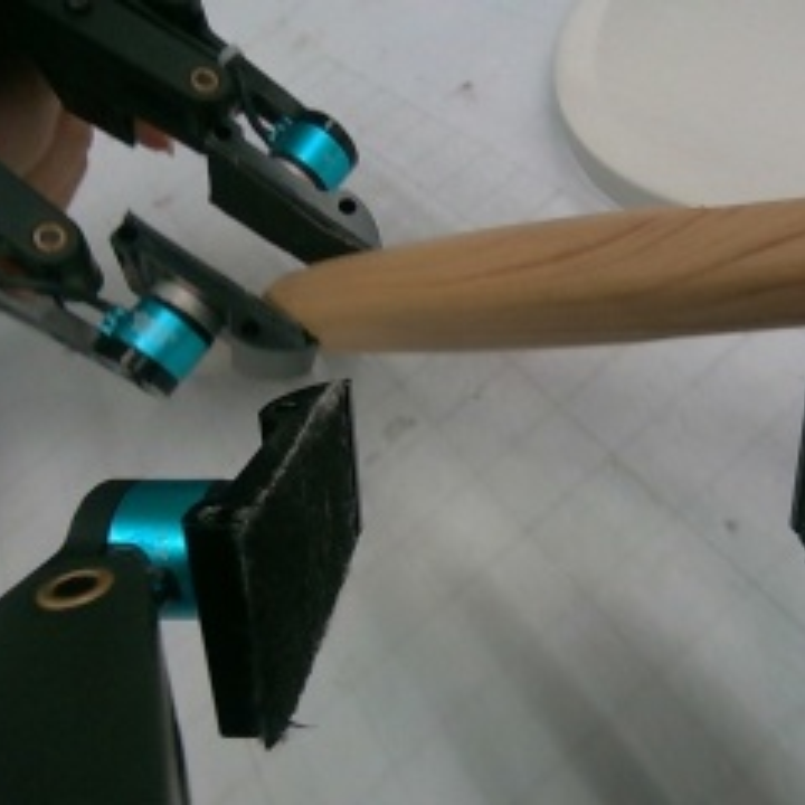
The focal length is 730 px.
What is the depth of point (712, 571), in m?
0.132
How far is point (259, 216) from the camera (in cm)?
15.1
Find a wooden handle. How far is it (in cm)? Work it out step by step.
Pixel: (635, 276)
Opposite edges: (599, 217), (611, 341)
Apparent size = √((611 - 599)² + (341 - 217)²) = 125 px
Physical size ≈ 1.7 cm
Distance = focal length · physical size / apparent size = 730 · 1.7 / 125 = 9.9 cm
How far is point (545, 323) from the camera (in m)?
0.106
